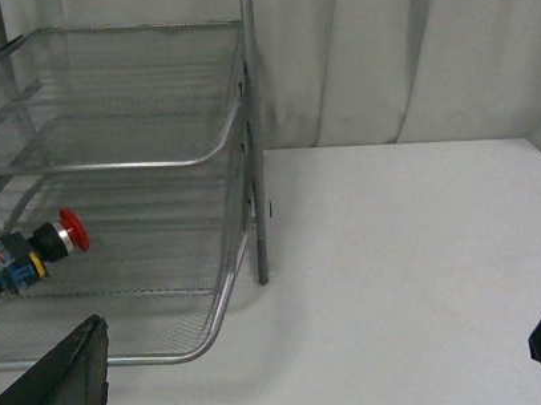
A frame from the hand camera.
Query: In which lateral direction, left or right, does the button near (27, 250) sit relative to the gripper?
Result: left
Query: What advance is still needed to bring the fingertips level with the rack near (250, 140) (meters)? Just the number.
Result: 0.368
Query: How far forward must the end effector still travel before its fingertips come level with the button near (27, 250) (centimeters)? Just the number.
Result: 23.3
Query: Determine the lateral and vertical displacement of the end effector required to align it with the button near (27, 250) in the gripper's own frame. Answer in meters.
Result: left by 0.176; down by 0.152
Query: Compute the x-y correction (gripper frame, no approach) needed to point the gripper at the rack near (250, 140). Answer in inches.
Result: left by 0.7; down by 4.9
